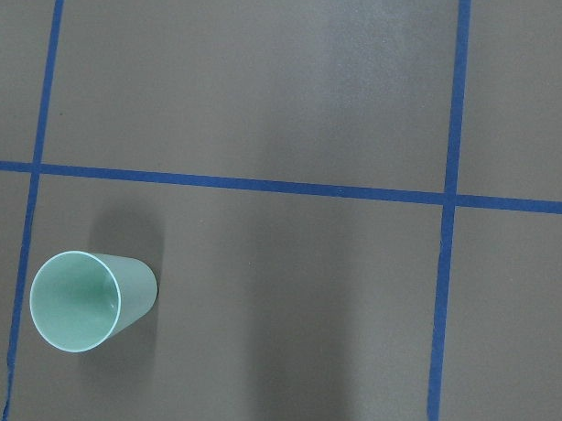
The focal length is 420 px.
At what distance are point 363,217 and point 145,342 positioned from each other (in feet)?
0.777

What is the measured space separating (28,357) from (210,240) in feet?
0.729

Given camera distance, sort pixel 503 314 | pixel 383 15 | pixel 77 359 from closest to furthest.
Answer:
1. pixel 503 314
2. pixel 383 15
3. pixel 77 359

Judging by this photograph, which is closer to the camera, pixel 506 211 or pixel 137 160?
pixel 506 211

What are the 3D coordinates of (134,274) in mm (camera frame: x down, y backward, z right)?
(54, -363, -126)

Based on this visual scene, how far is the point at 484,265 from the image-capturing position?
35.7 centimetres

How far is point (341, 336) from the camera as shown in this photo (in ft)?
1.225

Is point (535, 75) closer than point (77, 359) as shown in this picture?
Yes

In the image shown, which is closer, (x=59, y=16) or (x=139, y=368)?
(x=139, y=368)

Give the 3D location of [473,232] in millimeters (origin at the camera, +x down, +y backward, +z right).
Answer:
(19, -359, 165)

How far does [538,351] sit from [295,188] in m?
0.246

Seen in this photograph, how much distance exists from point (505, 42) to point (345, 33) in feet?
0.456

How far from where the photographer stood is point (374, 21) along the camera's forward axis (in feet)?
1.258

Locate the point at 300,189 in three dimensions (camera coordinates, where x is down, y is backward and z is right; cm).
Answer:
(-1.9, -38.7, 1.8)

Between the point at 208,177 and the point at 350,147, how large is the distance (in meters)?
0.136

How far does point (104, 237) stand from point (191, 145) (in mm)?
125

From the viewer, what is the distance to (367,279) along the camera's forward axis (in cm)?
37.3

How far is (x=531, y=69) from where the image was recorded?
1.175 ft

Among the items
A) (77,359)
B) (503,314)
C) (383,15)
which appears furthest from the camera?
(77,359)

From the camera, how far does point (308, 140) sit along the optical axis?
1.273 ft

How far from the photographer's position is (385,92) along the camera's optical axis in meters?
0.378

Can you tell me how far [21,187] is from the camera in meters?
0.437

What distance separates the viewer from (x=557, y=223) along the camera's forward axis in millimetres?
348
